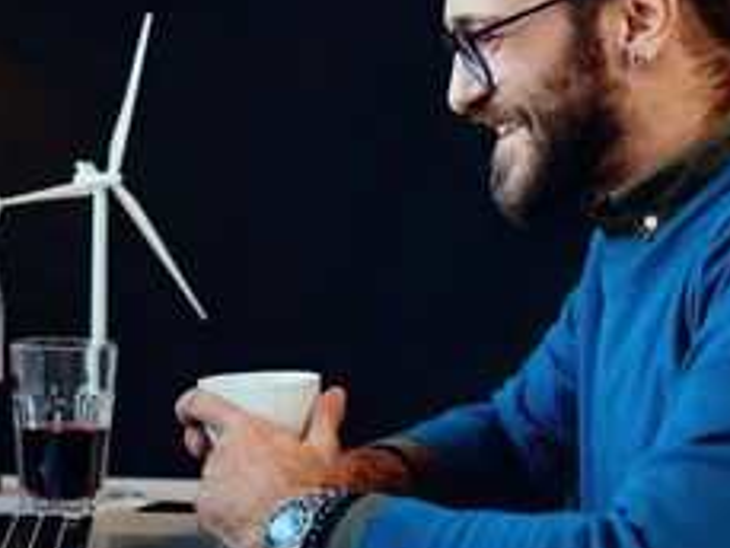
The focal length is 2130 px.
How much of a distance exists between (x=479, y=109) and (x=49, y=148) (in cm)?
153

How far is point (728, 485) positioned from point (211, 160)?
2.02 m

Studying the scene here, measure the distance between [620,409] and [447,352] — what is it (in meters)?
1.62

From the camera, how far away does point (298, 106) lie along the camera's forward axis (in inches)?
130

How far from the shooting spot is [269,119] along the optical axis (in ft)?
10.8

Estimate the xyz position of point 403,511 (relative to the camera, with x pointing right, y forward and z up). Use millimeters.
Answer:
(26, 1464, -163)

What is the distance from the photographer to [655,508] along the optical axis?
1351 mm

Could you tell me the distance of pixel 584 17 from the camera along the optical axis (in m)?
1.76

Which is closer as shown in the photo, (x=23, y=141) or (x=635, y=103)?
(x=635, y=103)

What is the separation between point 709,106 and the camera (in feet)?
5.77

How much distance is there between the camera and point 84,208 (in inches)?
130

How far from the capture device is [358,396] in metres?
3.30

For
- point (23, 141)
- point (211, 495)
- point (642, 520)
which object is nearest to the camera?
point (642, 520)

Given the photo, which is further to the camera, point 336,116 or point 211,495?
point 336,116

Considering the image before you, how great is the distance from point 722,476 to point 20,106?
6.84 feet

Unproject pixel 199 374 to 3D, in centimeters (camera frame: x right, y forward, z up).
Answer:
(-26, 331, -16)

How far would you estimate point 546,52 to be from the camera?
1.77 m

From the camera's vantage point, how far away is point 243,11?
10.8ft

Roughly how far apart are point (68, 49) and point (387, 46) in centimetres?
49

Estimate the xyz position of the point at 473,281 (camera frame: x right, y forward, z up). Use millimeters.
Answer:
(168, 3331, -12)

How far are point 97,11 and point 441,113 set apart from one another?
56cm

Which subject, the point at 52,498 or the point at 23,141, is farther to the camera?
the point at 23,141

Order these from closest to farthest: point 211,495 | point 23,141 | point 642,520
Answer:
point 642,520 < point 211,495 < point 23,141
